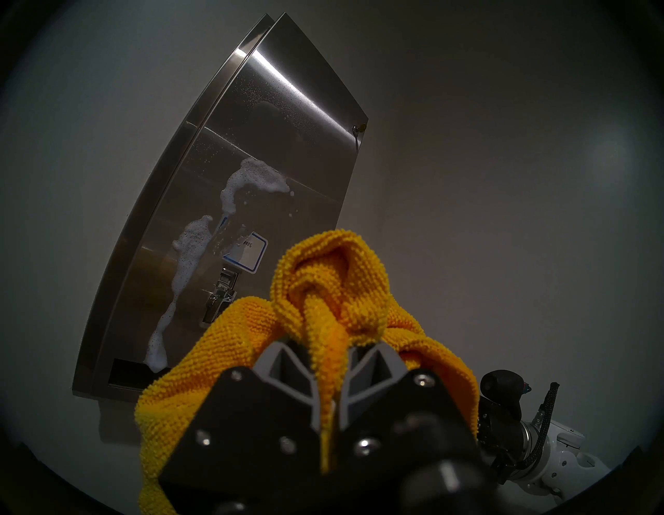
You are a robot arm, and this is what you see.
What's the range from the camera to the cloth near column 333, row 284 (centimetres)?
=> Approximately 10.9 cm
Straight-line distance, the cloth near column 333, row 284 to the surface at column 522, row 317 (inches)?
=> Approximately 25.1 in
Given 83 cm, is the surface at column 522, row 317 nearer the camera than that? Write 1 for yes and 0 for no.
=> 1
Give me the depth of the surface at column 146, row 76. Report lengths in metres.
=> Approximately 0.284 m
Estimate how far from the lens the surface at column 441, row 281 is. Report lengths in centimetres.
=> Approximately 65.8 cm
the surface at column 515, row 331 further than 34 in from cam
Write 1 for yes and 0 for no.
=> 0
